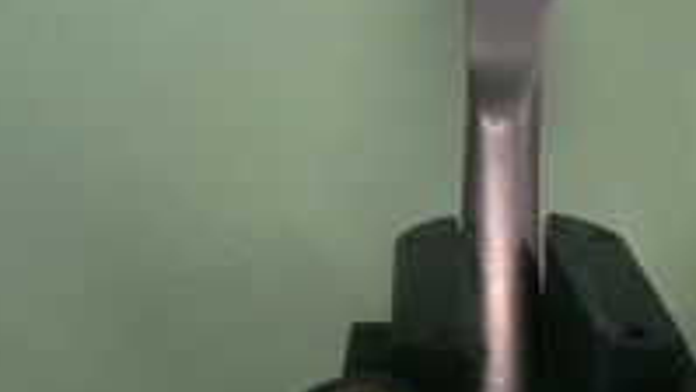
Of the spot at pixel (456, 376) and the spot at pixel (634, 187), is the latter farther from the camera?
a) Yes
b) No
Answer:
a) Yes
